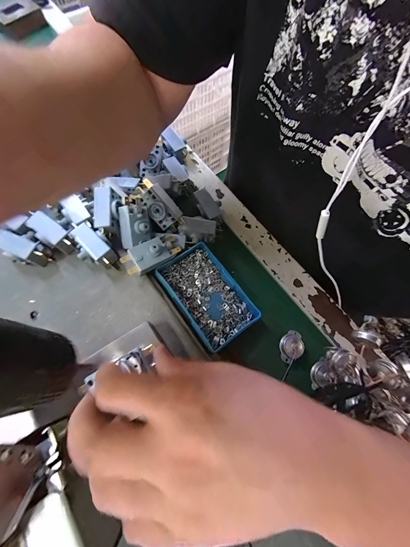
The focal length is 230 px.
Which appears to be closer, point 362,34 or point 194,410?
point 194,410

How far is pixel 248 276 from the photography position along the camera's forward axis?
49.2 centimetres

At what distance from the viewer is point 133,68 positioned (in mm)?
165

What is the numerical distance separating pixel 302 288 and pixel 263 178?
16.7cm

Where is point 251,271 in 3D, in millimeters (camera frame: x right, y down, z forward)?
(99, -4, 493)

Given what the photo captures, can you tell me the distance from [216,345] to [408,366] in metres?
0.16

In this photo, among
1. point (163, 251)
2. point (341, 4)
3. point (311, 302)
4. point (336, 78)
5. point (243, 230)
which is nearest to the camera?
point (341, 4)

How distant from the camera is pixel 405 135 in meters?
0.15

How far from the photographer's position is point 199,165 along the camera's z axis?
0.35 m

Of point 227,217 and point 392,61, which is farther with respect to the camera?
point 227,217

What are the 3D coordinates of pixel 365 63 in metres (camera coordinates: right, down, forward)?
(0.101, -0.133, 0.147)

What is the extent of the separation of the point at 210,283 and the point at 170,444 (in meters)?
0.19

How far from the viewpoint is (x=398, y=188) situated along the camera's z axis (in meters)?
0.17

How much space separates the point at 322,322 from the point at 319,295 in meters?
0.03

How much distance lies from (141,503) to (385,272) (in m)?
0.27

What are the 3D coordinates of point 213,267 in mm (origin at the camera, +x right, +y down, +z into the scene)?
(10, -7, 292)

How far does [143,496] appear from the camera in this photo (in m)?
0.11

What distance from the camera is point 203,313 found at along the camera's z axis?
275mm

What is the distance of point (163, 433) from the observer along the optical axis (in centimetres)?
11.1

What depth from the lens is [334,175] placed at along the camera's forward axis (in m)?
0.22

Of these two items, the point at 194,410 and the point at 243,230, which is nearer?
the point at 194,410

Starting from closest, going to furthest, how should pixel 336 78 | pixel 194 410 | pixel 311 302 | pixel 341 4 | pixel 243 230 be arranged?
1. pixel 194 410
2. pixel 341 4
3. pixel 336 78
4. pixel 311 302
5. pixel 243 230
